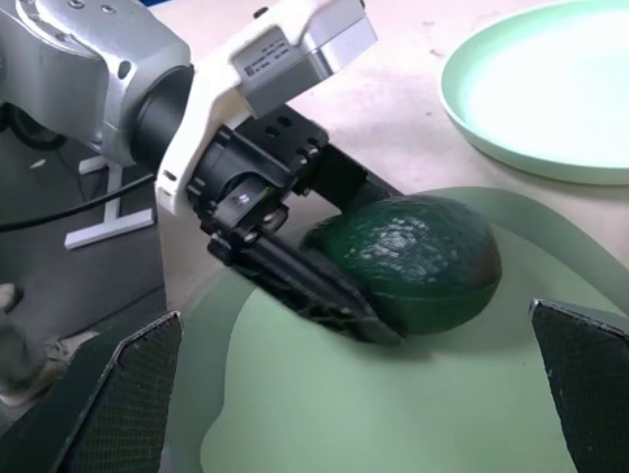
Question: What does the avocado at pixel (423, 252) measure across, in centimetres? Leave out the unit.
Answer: 6.2

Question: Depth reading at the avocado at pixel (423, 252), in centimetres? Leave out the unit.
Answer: 19.5

